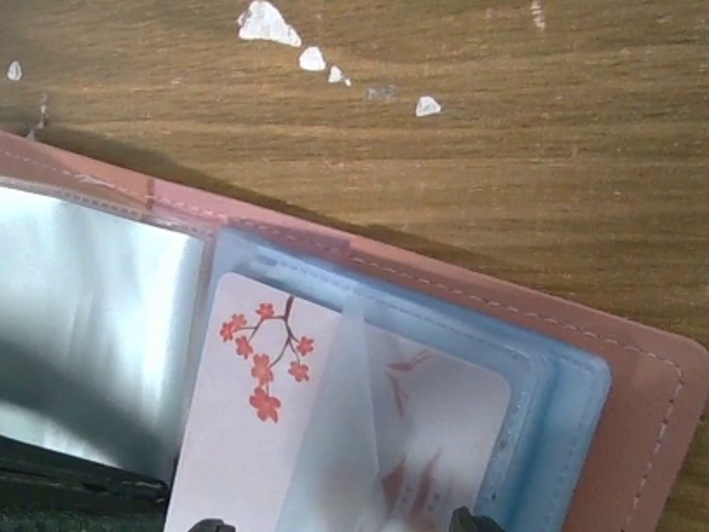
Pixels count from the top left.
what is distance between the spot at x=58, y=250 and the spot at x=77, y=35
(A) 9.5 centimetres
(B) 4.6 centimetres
(B)
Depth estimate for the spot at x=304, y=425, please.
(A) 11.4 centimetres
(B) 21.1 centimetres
(A)
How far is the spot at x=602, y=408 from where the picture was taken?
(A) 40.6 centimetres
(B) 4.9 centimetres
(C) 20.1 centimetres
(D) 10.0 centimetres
(D)
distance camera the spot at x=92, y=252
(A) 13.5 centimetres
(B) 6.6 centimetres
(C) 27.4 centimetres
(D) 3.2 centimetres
(A)
